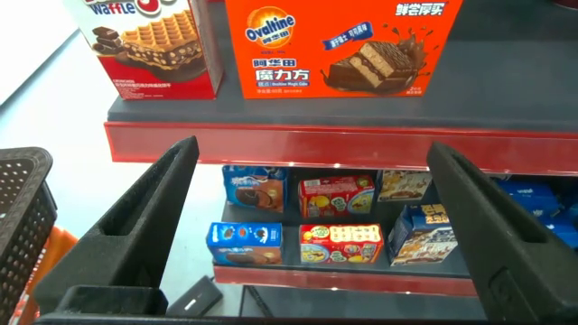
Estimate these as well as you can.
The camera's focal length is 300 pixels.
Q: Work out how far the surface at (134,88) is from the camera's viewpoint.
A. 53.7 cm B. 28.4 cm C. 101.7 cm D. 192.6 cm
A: B
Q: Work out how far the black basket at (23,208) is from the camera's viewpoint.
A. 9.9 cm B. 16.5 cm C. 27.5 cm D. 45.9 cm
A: C
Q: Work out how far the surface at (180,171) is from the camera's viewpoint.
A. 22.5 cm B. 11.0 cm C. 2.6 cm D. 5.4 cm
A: B
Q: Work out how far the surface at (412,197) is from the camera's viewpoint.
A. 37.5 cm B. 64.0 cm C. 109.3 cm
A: B
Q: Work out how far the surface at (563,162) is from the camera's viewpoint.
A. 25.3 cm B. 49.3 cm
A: A
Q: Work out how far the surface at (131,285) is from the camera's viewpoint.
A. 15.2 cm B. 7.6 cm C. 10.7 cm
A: B
